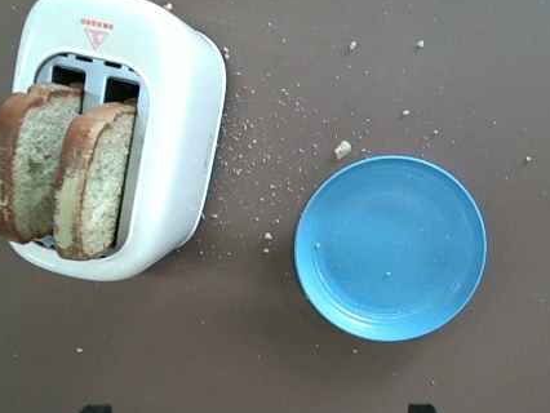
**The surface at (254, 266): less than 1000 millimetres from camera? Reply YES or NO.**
YES.

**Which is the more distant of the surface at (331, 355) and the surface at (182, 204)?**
The surface at (331, 355).

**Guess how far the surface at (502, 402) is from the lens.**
About 550 millimetres.

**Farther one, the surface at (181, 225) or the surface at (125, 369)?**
The surface at (125, 369).

